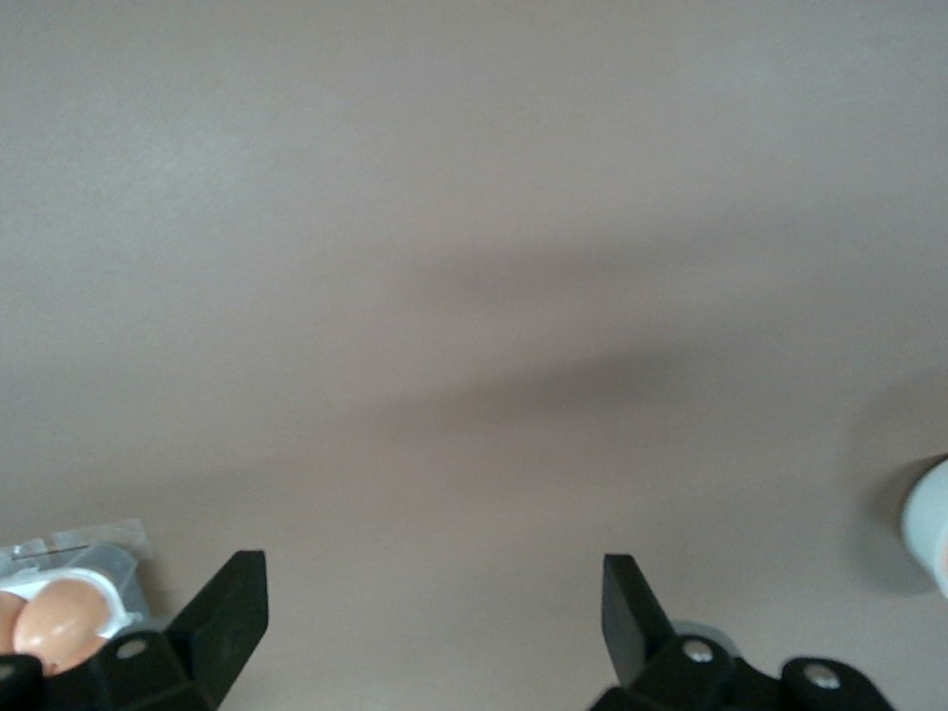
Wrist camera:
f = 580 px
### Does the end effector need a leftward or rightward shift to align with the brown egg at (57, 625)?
Left

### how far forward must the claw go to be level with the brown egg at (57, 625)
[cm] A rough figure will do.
About 16 centimeters

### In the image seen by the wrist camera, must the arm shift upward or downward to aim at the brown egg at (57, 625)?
Down

